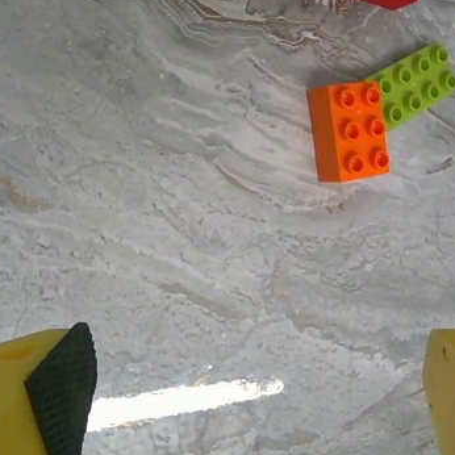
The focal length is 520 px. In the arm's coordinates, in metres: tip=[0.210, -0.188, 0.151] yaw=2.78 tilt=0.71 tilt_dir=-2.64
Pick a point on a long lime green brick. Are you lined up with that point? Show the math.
Long lime green brick: at (416, 83)
Spot straight below the gripper: (94, 271)
Error right in the picture ≈ 0.171 m
Error up in the picture ≈ 0.094 m
Picture right, in the arm's axes = (cos(yaw), sin(yaw)) = (cos(2.78), sin(2.78)) = (-0.935, 0.354)
Picture up, in the arm's axes = (-sin(yaw), cos(yaw)) = (-0.354, -0.935)
Move = error right * picture right + error up * picture up = 0.171 * (-0.935, 0.354) + 0.094 * (-0.354, -0.935) = (-0.193, -0.027) m
Goal = tip + move = (0.210, -0.188) + (-0.193, -0.027) = (0.017, -0.215) m
Distance to move = sqrt((-0.193)^2 + (-0.027)^2) = 0.195 m
Lined up (within 0.02 m)? 0.195 >= 0.02, so no
